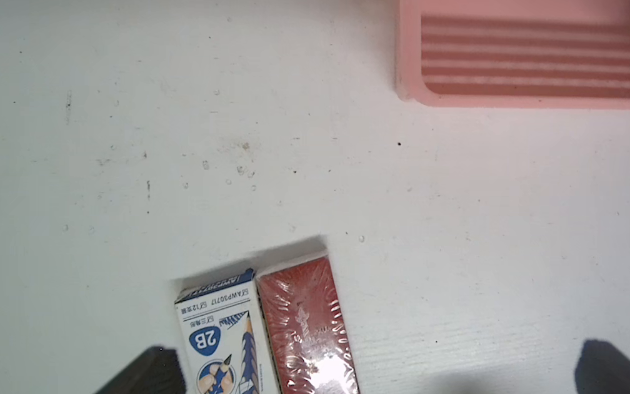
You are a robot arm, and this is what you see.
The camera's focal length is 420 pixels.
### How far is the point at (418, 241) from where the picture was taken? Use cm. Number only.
29.7

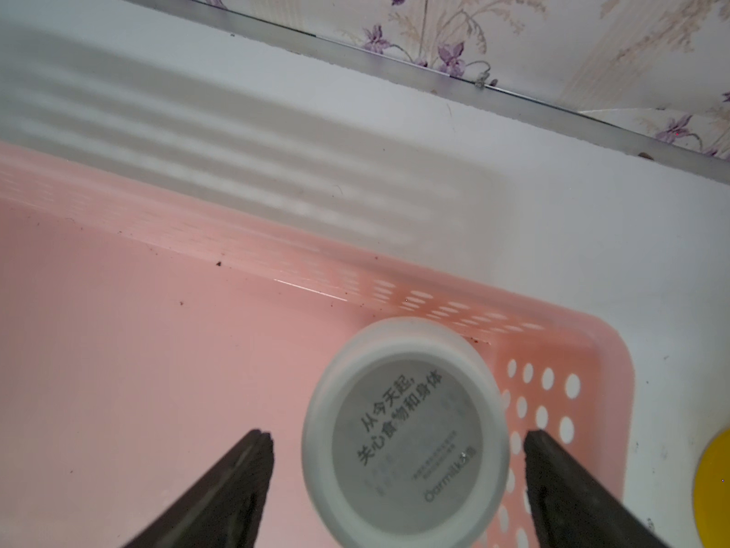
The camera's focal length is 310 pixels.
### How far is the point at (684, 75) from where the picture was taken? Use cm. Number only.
18.2

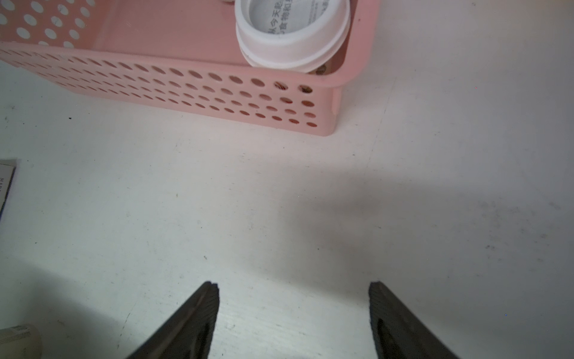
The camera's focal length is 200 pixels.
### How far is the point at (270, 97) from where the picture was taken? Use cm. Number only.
13.4

